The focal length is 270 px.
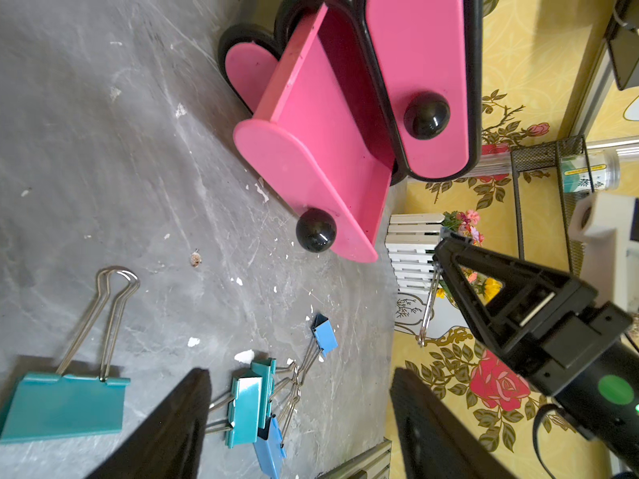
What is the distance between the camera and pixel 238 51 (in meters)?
0.192

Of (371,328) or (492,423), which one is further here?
(492,423)

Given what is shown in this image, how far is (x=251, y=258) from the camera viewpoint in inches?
10.02

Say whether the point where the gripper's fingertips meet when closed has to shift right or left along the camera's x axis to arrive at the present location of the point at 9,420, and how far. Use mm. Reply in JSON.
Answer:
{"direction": "left", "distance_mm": 123}

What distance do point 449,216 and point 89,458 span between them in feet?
2.185

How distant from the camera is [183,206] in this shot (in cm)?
19.0

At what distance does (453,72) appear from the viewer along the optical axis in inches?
7.19

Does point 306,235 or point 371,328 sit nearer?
point 306,235

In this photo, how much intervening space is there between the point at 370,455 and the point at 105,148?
0.642m

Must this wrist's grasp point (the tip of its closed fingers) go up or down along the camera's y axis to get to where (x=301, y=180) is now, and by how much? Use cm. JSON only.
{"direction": "up", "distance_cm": 8.4}

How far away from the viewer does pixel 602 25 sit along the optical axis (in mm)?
508

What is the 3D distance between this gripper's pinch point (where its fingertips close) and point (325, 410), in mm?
348

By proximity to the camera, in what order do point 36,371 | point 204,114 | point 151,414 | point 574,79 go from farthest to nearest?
point 574,79 > point 204,114 > point 36,371 > point 151,414

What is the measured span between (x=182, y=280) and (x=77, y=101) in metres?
0.119

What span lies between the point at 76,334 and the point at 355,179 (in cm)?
24.0

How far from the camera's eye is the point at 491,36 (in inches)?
21.57

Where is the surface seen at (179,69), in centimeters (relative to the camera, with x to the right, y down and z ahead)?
(-10.4, -11.8, 18.6)

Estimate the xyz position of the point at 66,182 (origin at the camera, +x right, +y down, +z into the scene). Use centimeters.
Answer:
(-13.5, -2.9, 13.0)

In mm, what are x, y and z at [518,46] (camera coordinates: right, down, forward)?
(392, -359, 557)

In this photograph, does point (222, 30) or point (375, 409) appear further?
point (375, 409)

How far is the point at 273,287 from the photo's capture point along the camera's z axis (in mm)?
284

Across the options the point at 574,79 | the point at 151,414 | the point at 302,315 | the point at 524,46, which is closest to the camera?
the point at 151,414

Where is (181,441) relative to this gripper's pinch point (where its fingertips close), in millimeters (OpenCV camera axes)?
(-34, 10, -17)

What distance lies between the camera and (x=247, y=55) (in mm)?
194

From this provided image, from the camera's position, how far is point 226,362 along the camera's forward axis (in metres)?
0.229

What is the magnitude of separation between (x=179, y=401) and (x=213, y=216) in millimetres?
157

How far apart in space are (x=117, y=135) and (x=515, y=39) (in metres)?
0.709
